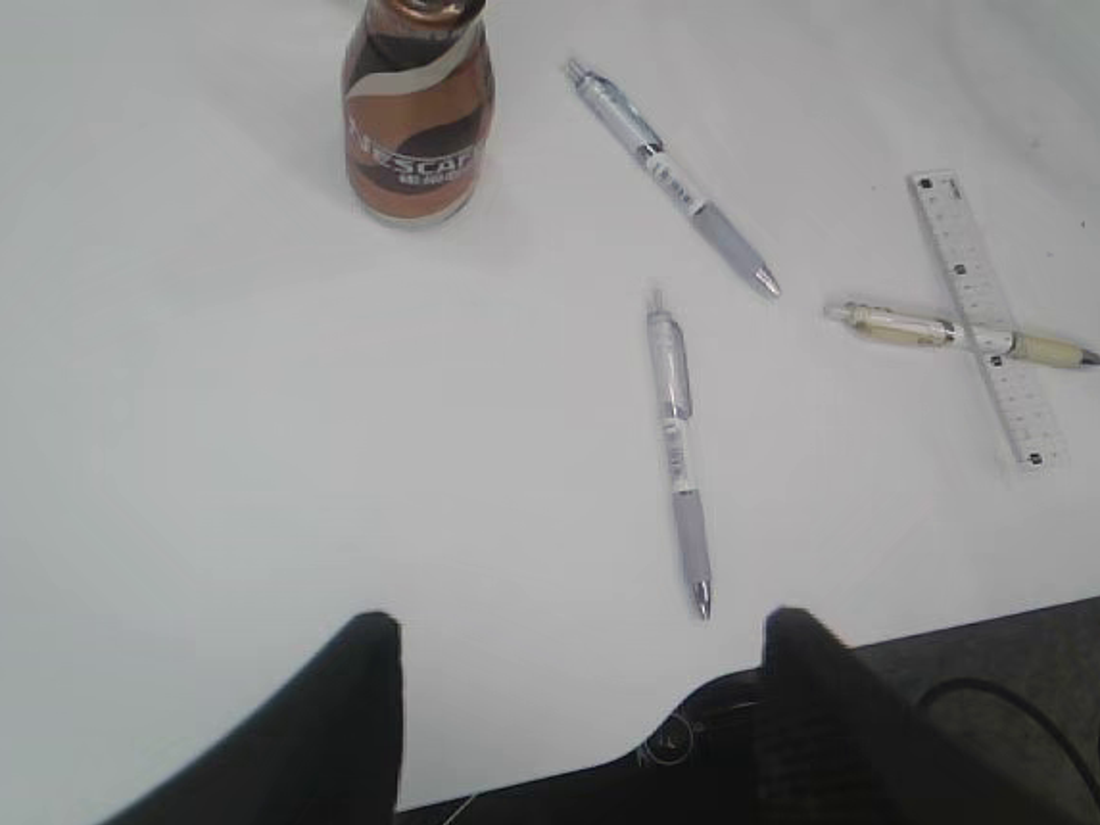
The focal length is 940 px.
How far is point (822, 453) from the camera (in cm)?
43.9
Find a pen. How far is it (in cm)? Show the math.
Location: (599, 94)
Endpoints: (571, 60), (773, 296)
Apparent size = sqrt((773 - 571)^2 + (296 - 60)^2) = 311 px
True size ≈ 14.9 cm
Distance = focal length * true size / apparent size = 940 * 14.9 / 311 = 45.0 cm
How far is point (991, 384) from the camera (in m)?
0.460
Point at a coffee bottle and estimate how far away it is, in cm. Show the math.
Location: (417, 71)
Endpoints: (344, 113), (492, 113)
Apparent size = 492 - 344 = 148 px
True size ≈ 5.4 cm
Distance = focal length * true size / apparent size = 940 * 5.4 / 148 = 34.3 cm
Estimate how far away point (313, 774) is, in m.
0.084
